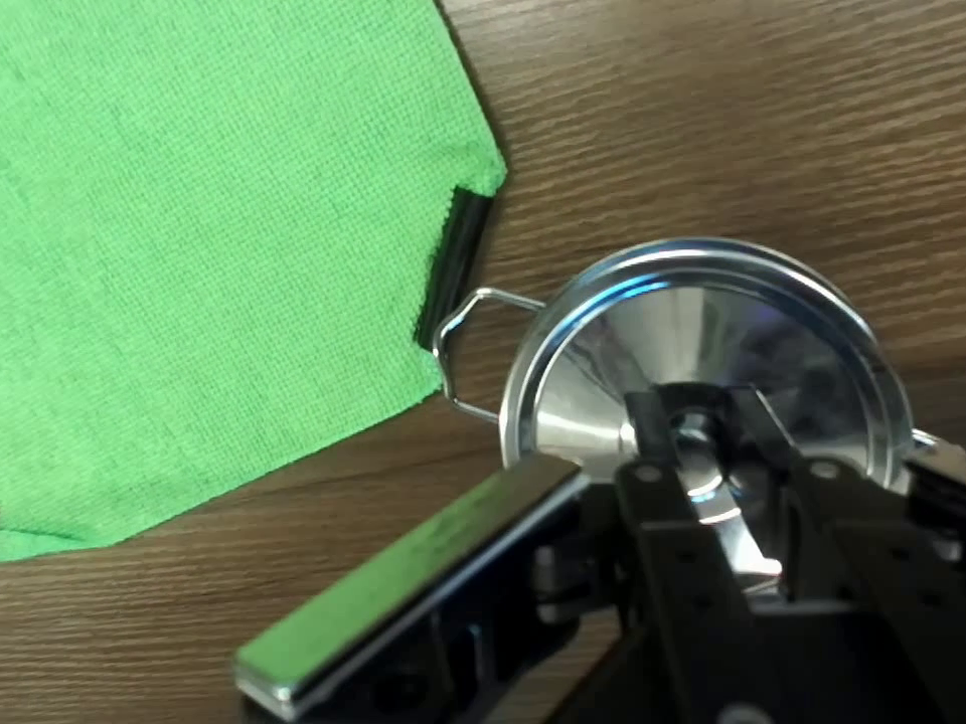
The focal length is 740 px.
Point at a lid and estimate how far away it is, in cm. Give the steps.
Pixel: (692, 310)
Opposite edges: (518, 355), (886, 364)
Span in pixels = sqrt((886 - 518)**2 + (364 - 355)**2) = 368 px
Real span ~ 9.1 cm
Distance from the camera = focal length * real span / span in pixels = 740 * 9.1 / 368 = 18.3 cm
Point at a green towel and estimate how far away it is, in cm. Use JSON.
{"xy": [209, 154], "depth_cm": 22.9}
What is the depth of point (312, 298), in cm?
23.8
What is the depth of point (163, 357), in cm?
25.2
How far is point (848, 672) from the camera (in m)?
0.085
